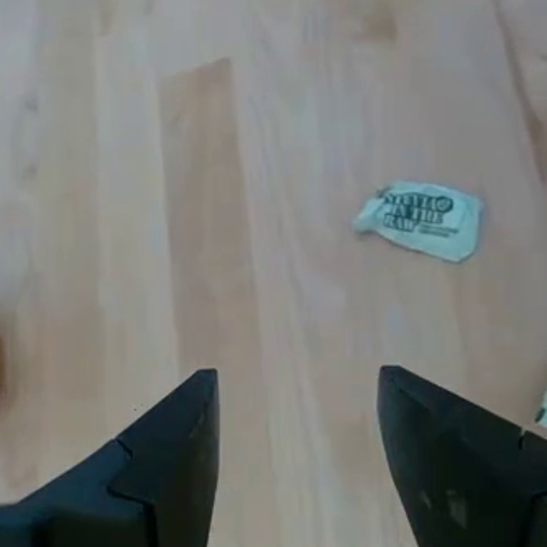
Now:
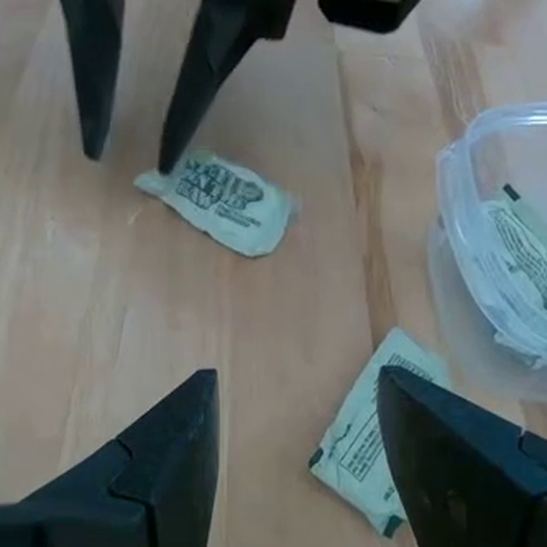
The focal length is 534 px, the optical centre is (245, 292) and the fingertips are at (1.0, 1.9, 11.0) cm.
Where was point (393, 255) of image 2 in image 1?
out of view
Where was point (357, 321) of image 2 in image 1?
out of view
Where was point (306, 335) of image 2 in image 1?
[517, 317]
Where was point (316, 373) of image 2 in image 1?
[532, 347]
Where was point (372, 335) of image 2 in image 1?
out of view
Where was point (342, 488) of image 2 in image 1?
out of view
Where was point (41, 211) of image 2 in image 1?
[297, 266]
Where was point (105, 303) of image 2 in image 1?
[365, 324]
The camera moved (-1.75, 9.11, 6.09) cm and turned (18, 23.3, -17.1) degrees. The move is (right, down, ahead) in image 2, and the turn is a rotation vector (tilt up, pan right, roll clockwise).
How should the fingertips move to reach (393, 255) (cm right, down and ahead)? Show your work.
Same point in image 1: out of view, so can't triangulate
Estimated depth ~ 19.9 cm
Right of the camera = (x - centre x) * depth / focal length = (393 - 245) * 19.9 / 534 = 5.5 cm
Down from the camera = (y - centre y) * depth / focal length = (255 - 292) * 19.9 / 534 = -1.4 cm
From the fingertips = (right, down, depth) - fingertips = (5.5, -1.4, 19.9) - (1.0, 1.9, 11.0) = (4.5, -3.3, 8.9) cm
Between the fingers? no
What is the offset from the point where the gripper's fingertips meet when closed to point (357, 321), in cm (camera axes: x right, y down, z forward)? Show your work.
Same point in image 1: out of view, so can't triangulate
Estimated depth ~ 18.2 cm
Right of the camera = (x - centre x) * depth / focal length = (357 - 245) * 18.2 / 534 = 3.8 cm
Down from the camera = (y - centre y) * depth / focal length = (321 - 292) * 18.2 / 534 = 1.0 cm
From the fingertips = (right, down, depth) - fingertips = (3.8, 1.0, 18.2) - (1.0, 1.9, 11.0) = (2.8, -0.9, 7.2) cm
Between the fingers? no
